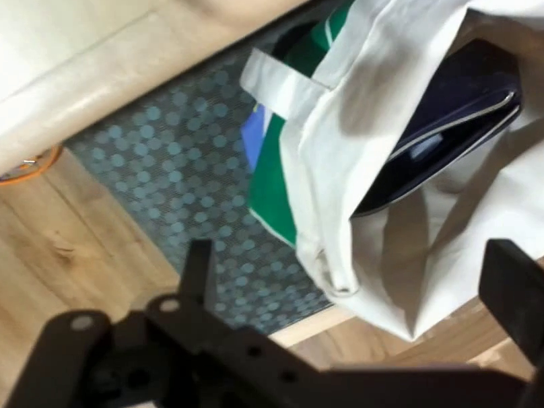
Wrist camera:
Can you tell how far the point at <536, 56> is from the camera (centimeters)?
Its depth is about 40cm.
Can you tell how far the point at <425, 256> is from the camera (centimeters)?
Its depth is about 43cm.
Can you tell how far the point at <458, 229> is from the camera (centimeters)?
Its depth is about 39cm.
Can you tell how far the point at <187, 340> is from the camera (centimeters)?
Its depth is about 10cm.
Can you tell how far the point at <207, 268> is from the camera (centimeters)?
Its depth is about 13cm.
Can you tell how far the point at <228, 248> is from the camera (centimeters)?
Its depth is about 55cm.
